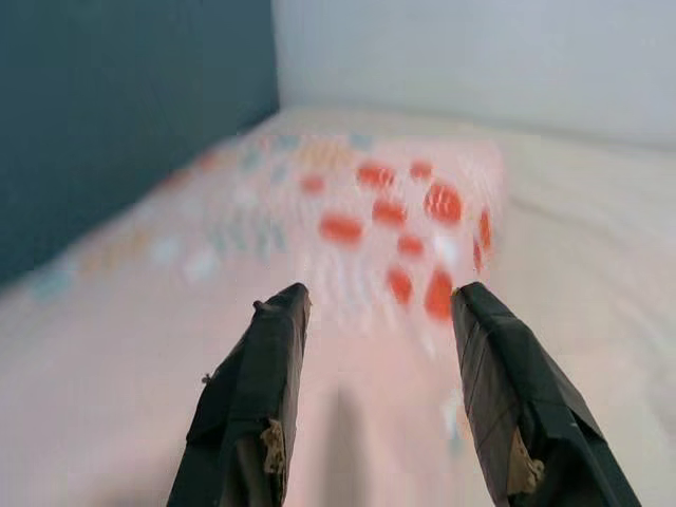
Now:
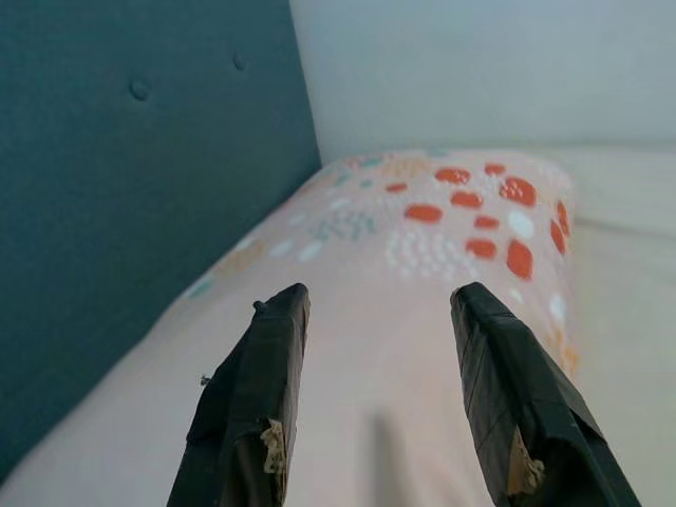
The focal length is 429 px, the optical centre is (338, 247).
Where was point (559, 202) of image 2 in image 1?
[482, 211]
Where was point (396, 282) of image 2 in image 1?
hidden
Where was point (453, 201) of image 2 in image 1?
[375, 212]
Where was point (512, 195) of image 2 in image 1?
[437, 210]
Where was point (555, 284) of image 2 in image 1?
hidden
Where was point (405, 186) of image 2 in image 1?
[322, 183]
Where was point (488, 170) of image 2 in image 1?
[414, 172]
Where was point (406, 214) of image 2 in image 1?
[321, 227]
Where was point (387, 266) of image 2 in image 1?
hidden
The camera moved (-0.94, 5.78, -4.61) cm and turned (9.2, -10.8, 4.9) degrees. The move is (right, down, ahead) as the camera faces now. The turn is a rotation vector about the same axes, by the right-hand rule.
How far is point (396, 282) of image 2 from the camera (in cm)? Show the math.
In image 1: hidden, so can't triangulate
Depth ≈ 25.9 cm
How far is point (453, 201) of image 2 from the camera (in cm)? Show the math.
In image 1: (375, 212)
Lens distortion: small
Without the rotation = (375, 212) rotated by (-9.2, 10.8, -4.9) degrees = (459, 274)
Parallax in y = 274 - 201 = 73 px
Pixels from centre = 274 - 247 = 27 px
Depth = (focal length * move down - pixels from centre * move ahead) / parallax = (429 * 5.78 - 27 * (-4.61)) / 73 = (2479.62 - (-124.47)) / 73 = 2604.09 / 73 = 35.7 cm
